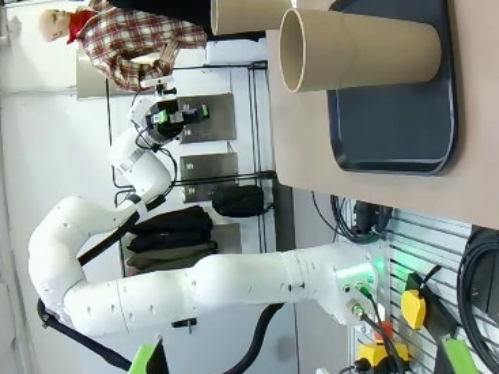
Distance of the cup at (331, 49) from the lens?
(A) 442 mm
(B) 286 mm
(A)
Distance of the tray at (388, 129) from the lens?
(A) 630 mm
(B) 1185 mm
(C) 178 mm
(D) 334 mm
(A)
